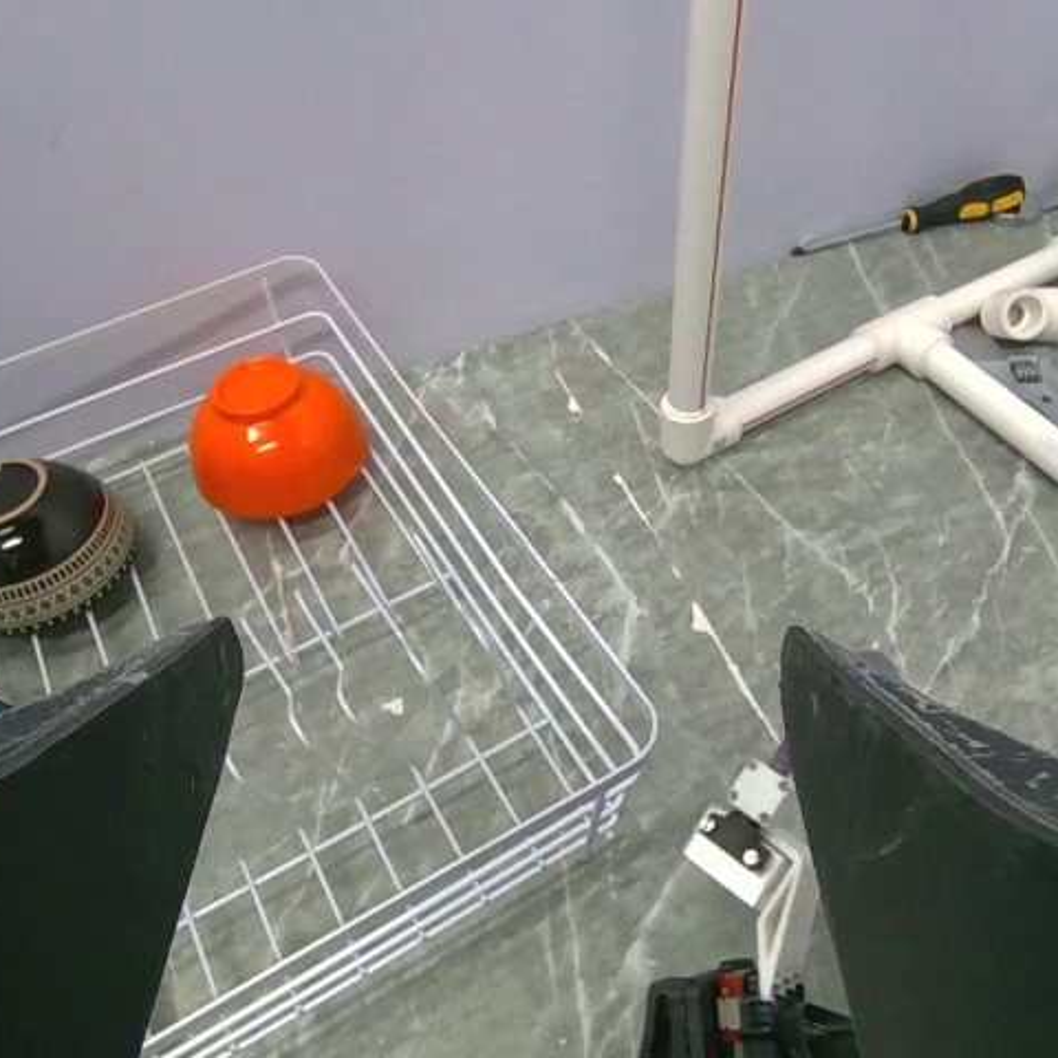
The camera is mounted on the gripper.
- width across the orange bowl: 10.3 cm
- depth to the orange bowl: 55.5 cm
